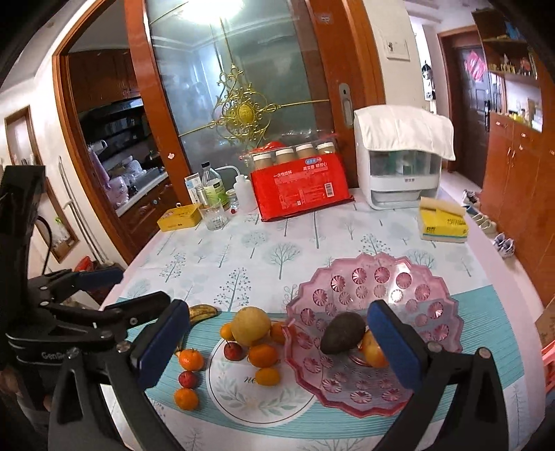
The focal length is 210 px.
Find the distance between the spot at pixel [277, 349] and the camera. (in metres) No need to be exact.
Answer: around 0.33 m
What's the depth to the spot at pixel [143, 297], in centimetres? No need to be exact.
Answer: around 12 cm
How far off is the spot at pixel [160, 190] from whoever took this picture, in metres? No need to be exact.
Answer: around 1.69 m
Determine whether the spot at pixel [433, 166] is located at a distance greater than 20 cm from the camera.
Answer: yep
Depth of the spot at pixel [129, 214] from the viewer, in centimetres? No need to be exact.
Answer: around 134 cm
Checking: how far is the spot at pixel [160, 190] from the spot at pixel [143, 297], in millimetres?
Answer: around 1910 mm
